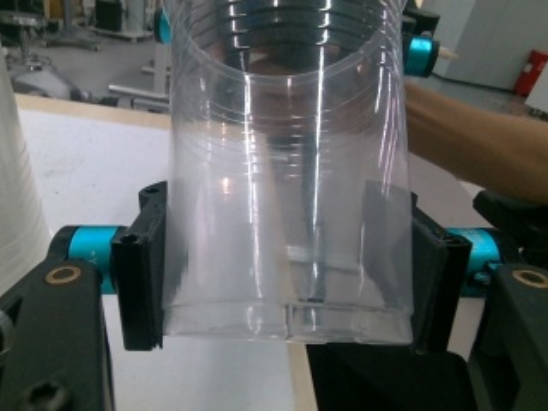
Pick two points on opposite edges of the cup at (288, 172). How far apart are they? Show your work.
Physical size ≈ 5.4 cm
Opposite edges: (172, 172), (406, 172)
Size in pixels = 406 − 172 = 234 px
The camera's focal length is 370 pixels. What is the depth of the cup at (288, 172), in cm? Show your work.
Depth = focal length × physical size / size in pixels = 370 × 5.4 / 234 = 8.5 cm
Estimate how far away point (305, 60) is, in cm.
8.1
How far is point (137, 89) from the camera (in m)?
2.532
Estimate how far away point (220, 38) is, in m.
0.084
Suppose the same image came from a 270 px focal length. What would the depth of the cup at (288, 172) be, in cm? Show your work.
Depth = focal length × physical size / size in pixels = 270 × 5.4 / 234 = 6.2 cm
